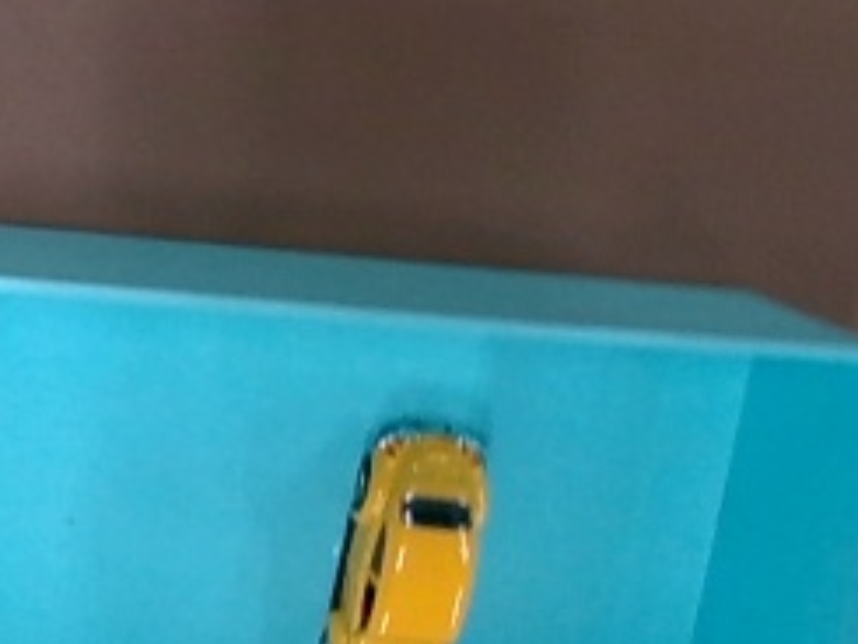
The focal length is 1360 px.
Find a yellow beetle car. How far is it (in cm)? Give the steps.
Pixel: (400, 593)
Opposite edges: (343, 554), (469, 580)
Size in pixels = √((469 − 343)² + (580 − 554)²) = 129 px
Real size ≈ 4.7 cm
Depth = focal length × real size ÷ size in pixels = 1360 × 4.7 ÷ 129 = 49.6 cm
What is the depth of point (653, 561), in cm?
53.1
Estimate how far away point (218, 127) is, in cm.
46.0
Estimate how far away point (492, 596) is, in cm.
52.0
